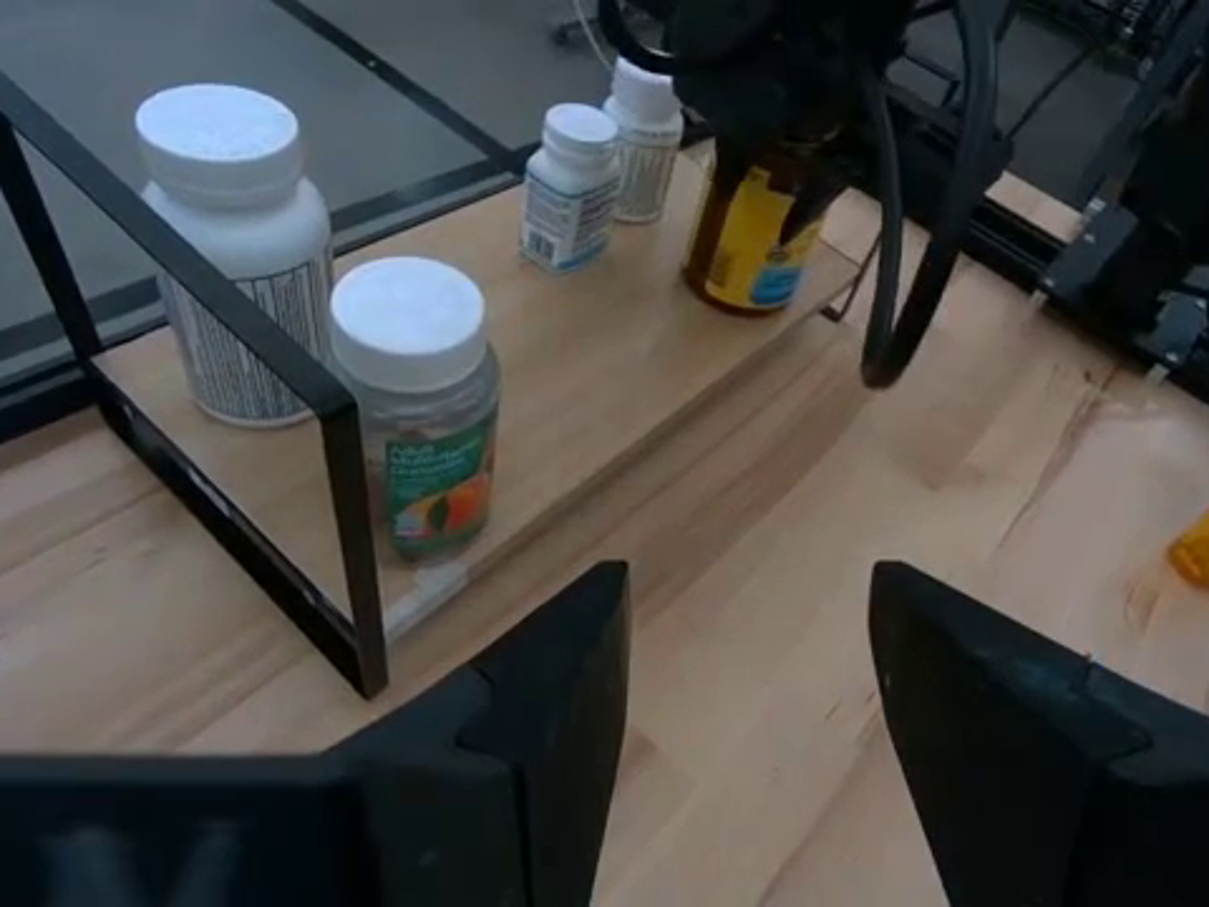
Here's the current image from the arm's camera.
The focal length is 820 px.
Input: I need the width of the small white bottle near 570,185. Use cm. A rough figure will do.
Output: 5
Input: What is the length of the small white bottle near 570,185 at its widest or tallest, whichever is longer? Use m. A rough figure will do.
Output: 0.09
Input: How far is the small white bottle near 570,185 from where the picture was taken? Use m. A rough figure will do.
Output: 0.44
